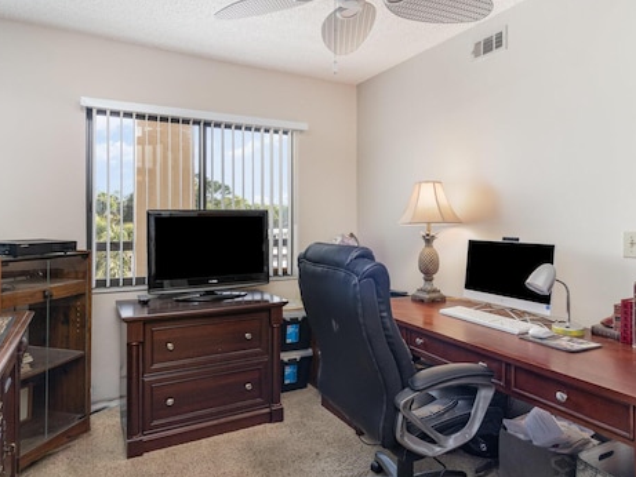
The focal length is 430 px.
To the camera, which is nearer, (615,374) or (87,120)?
(615,374)

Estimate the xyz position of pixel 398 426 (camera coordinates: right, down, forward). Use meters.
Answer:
(0.29, 0.68, 1.56)

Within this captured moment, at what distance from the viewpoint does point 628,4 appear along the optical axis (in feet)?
6.27

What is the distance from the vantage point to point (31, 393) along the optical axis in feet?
7.39

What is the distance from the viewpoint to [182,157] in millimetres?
3069

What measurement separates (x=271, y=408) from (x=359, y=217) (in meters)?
1.80

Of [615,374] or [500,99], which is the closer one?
[615,374]

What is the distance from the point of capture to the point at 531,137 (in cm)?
235

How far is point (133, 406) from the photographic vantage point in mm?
2328

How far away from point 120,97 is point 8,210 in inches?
39.3

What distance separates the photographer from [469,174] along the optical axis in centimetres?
272

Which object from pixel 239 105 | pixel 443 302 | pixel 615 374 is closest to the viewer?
pixel 615 374

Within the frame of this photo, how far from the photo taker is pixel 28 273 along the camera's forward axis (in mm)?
2191

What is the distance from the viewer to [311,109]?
360 cm

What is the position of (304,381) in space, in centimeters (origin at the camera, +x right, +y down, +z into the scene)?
(-11, 107, 325)

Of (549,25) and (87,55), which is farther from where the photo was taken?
(87,55)

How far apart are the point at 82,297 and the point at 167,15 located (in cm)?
173

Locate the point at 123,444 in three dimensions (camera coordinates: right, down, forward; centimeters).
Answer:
(-109, 116, 242)

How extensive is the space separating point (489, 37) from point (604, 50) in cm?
71

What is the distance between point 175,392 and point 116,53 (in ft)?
7.34

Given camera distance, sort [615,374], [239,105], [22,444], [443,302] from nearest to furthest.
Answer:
[615,374]
[22,444]
[443,302]
[239,105]

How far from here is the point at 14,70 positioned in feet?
8.39

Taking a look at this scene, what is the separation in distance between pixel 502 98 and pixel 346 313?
1.74 m
